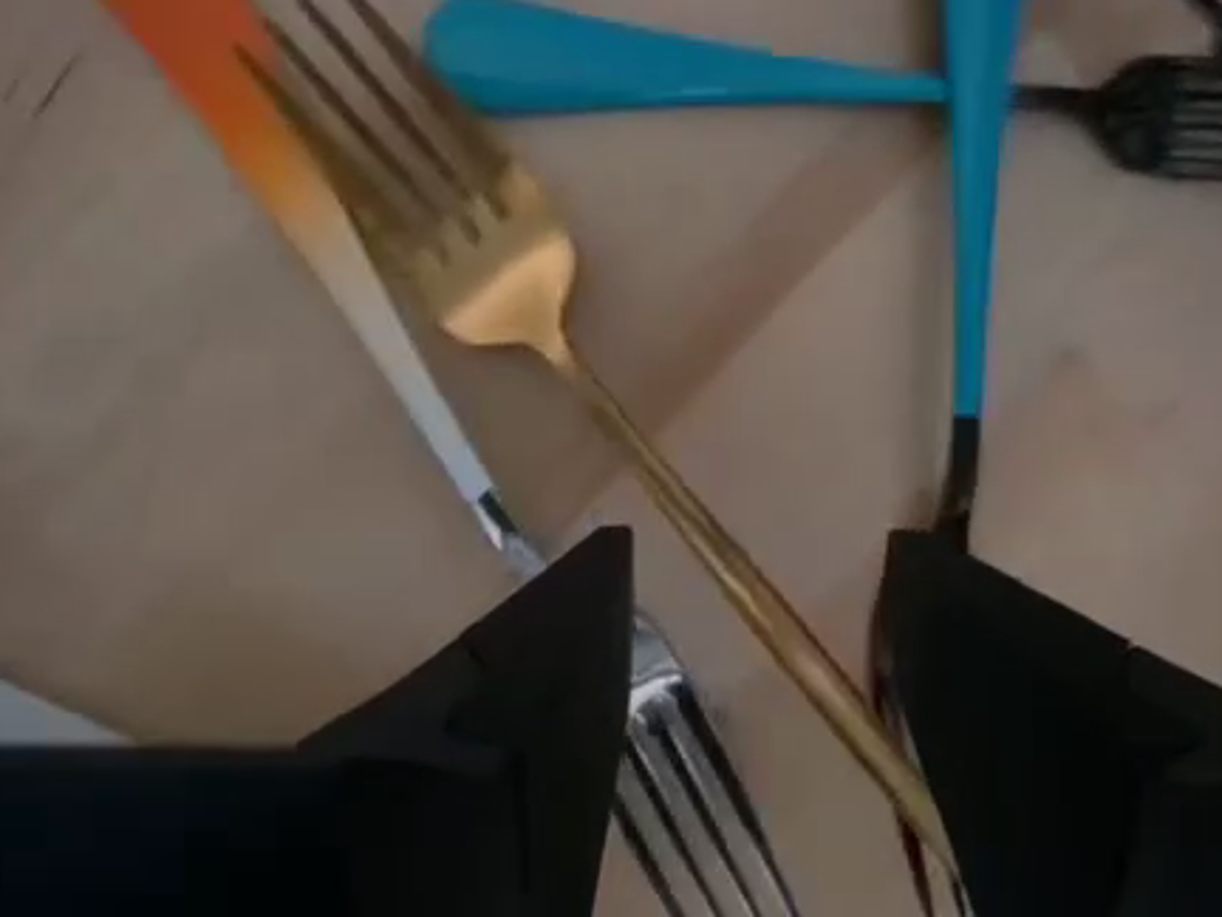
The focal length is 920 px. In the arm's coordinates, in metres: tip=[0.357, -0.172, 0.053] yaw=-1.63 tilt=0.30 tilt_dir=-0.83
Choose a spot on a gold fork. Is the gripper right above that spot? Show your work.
Gold fork: at (459, 225)
Spot straight below the gripper: (673, 479)
Error right in the picture: about -0.036 m
Error up in the picture: about 0.045 m
Picture right, in the arm's axes = (cos(yaw), sin(yaw)) = (cos(-1.63), sin(-1.63)) = (-0.059, -0.998)
Picture up, in the arm's axes = (-sin(yaw), cos(yaw)) = (0.998, -0.059)
Move = error right * picture right + error up * picture up = -0.036 * (-0.059, -0.998) + 0.045 * (0.998, -0.059) = (0.047, 0.033) m
Target = tip + move = (0.357, -0.172) + (0.047, 0.033) = (0.404, -0.139) m
Length of the move = sqrt(0.047^2 + 0.033^2) = 0.057 m
Lined up (within 0.02 m)? 0.057 >= 0.02, so no
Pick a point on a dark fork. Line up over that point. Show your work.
Dark fork: at (1180, 123)
Spot straight below the gripper: (673, 479)
Error right in the picture: about 0.095 m
Error up in the picture: about 0.066 m
Picture right, in the arm's axes = (cos(yaw), sin(yaw)) = (cos(-1.63), sin(-1.63)) = (-0.059, -0.998)
Picture up, in the arm's axes = (-sin(yaw), cos(yaw)) = (0.998, -0.059)
Move = error right * picture right + error up * picture up = 0.095 * (-0.059, -0.998) + 0.066 * (0.998, -0.059) = (0.060, -0.099) m
Target = tip + move = (0.357, -0.172) + (0.060, -0.099) = (0.417, -0.271) m
Length of the move = sqrt(0.060^2 + (-0.099)^2) = 0.116 m
Lined up already (within 0.02 m)? 0.116 >= 0.02, so no
